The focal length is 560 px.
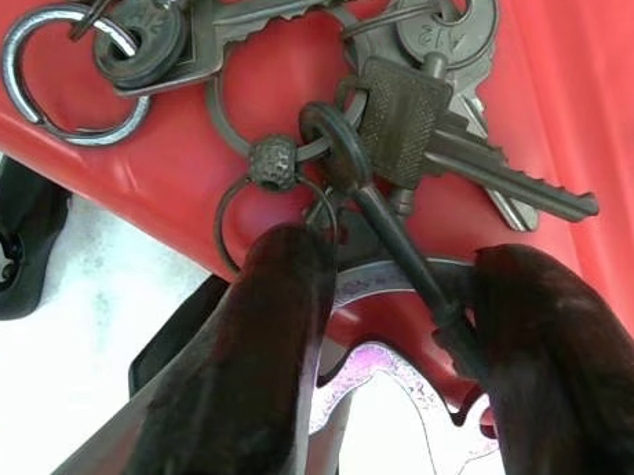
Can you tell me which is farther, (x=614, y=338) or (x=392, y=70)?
(x=392, y=70)

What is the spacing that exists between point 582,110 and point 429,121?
4.1 cm

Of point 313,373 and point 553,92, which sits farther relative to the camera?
point 553,92

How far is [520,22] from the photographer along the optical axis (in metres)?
0.110

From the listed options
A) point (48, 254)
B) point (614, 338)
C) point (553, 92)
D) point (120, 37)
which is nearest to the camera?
point (614, 338)

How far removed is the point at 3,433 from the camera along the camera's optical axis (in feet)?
1.912

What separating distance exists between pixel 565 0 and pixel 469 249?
0.177ft

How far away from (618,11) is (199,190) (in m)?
0.090

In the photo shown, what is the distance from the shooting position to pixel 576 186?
0.382ft

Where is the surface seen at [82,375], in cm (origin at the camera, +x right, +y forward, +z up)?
(-23.7, 57.3, -14.0)

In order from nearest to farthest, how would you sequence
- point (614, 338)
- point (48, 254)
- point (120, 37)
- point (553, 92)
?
point (614, 338), point (120, 37), point (553, 92), point (48, 254)

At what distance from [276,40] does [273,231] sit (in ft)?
0.121

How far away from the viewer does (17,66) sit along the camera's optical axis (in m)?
0.099

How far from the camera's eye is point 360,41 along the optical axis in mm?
100

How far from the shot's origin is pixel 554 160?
11.6 centimetres

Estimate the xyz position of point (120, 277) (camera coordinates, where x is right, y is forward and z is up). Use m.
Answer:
(-0.194, 0.559, -0.040)

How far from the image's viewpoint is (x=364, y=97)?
0.317 ft

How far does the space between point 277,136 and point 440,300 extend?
0.042m

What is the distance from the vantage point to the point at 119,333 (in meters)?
0.567

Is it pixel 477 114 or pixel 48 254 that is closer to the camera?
pixel 477 114

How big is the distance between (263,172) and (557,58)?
0.222 feet

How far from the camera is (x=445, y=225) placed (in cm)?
10.2

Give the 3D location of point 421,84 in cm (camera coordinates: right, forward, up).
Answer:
(1.8, 9.5, 2.7)
